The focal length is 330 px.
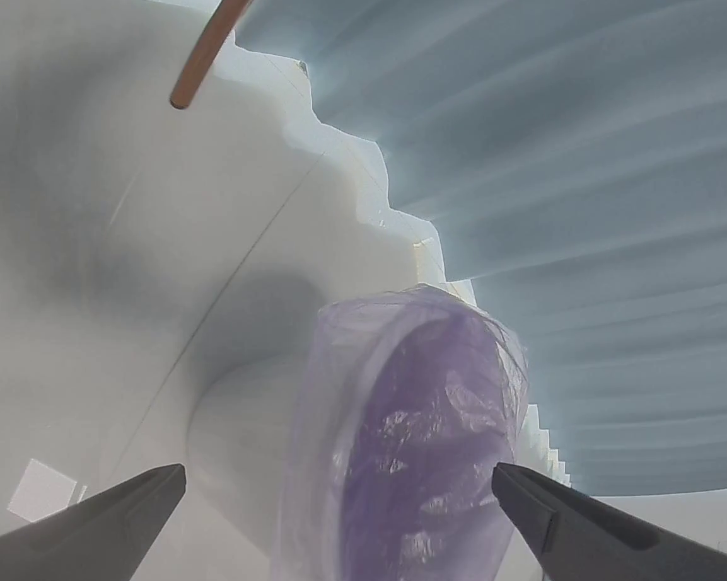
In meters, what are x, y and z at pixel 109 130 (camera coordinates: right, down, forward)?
(-0.267, -0.179, 0.271)

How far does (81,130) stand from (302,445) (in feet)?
1.23

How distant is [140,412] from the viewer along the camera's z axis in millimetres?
249

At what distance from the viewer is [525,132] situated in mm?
420

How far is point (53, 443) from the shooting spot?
182 mm

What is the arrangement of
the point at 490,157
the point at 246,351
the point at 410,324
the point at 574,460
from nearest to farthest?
the point at 410,324, the point at 246,351, the point at 490,157, the point at 574,460

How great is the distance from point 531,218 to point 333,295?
0.39 meters

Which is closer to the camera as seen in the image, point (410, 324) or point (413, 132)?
point (410, 324)

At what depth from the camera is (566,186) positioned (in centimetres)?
52.0

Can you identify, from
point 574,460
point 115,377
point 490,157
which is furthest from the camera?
point 574,460

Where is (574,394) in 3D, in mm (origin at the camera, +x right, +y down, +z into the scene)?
(654, 309, 886)

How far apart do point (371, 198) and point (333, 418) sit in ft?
1.72

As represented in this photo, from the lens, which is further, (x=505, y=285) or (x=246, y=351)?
(x=505, y=285)

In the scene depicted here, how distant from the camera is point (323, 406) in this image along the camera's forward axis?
13.7 cm

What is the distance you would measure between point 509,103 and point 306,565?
1.847 ft

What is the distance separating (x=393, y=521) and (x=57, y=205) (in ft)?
1.20

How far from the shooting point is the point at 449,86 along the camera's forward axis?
44.6 centimetres

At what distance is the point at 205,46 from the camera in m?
0.26

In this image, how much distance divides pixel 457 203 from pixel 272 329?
41.7 centimetres

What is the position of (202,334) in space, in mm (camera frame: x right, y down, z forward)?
(-168, 45, 316)

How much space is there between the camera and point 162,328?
28.4 centimetres

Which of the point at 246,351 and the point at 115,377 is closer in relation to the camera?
the point at 115,377

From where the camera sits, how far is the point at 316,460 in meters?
0.12
